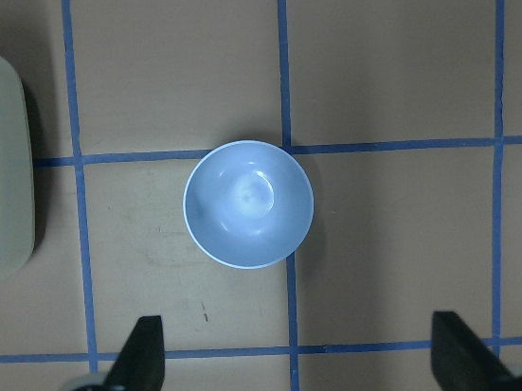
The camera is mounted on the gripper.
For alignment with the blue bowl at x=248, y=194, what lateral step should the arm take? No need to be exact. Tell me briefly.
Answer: Approximately 3 cm left.
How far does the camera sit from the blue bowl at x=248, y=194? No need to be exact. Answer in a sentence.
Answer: It's 51 cm away.
